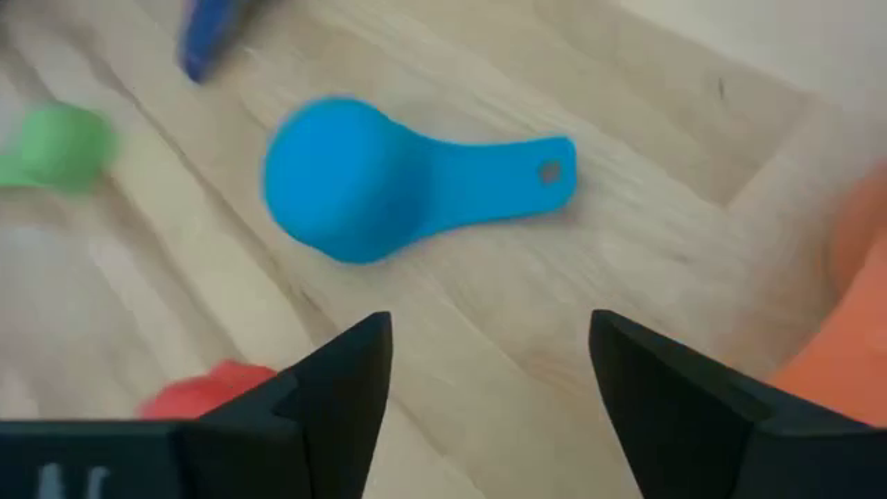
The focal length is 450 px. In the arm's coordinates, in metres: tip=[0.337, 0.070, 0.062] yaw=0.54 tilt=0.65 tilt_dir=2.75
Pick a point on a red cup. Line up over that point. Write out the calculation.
Red cup: pixel (208, 388)
Spot straight below the gripper: (548, 323)
Gap right in the picture ≈ -0.136 m
Gap up in the picture ≈ -0.028 m
Picture right, in the arm's axes = (cos(yaw), sin(yaw)) = (cos(0.54), sin(0.54)) = (0.858, 0.514)
Picture up, in the arm's axes = (-sin(yaw), cos(yaw)) = (-0.514, 0.858)
Move = gap right × picture right + gap up × picture up = -0.136 × (0.858, 0.514) + (-0.028) × (-0.514, 0.858) = (-0.102, -0.094) m
Goal = tip + move = (0.337, 0.070) + (-0.102, -0.094) = (0.235, -0.024) m
Distance to move = √((-0.102)² + (-0.094)²) = 0.139 m
Already lined up (within 0.02 m)? 0.139 ≥ 0.02, so no
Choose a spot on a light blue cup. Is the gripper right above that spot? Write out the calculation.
Light blue cup: pixel (402, 187)
Spot straight below the gripper: (548, 323)
Gap right in the picture ≈ -0.051 m
Gap up in the picture ≈ 0.054 m
Picture right, in the arm's axes = (cos(yaw), sin(yaw)) = (cos(0.54), sin(0.54)) = (0.858, 0.514)
Picture up, in the arm's axes = (-sin(yaw), cos(yaw)) = (-0.514, 0.858)
Move = gap right × picture right + gap up × picture up = -0.051 × (0.858, 0.514) + 0.054 × (-0.514, 0.858) = (-0.072, 0.020) m
Goal = tip + move = (0.337, 0.070) + (-0.072, 0.020) = (0.265, 0.090) m
Distance to move = √((-0.072)² + 0.020²) = 0.075 m
Lined up (within 0.02 m)? 0.075 ≥ 0.02, so no
